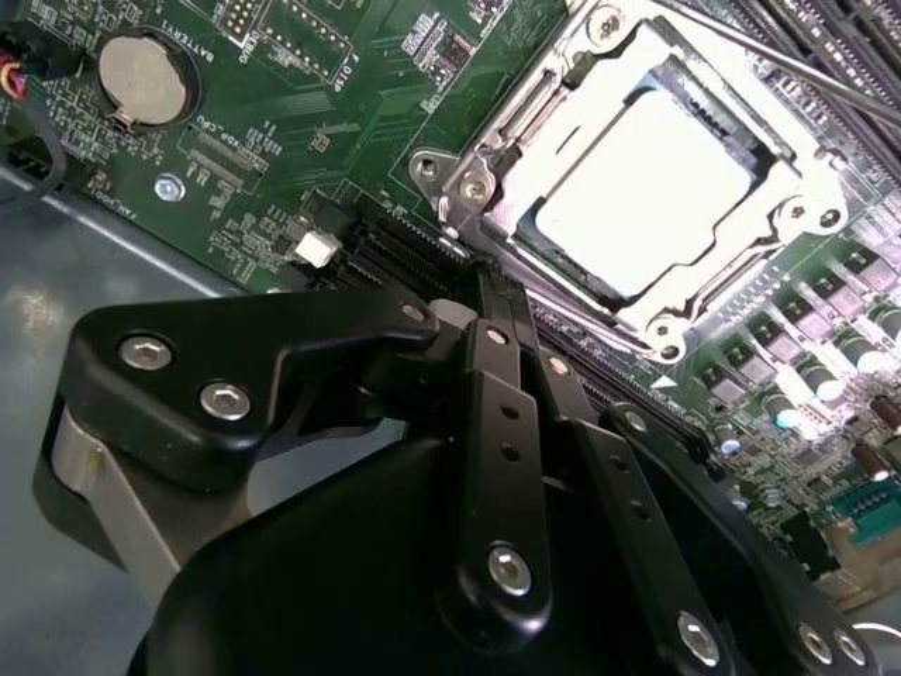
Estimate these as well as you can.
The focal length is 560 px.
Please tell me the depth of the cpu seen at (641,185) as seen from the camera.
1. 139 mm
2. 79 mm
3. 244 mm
1.
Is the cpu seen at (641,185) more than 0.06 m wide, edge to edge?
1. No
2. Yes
1.
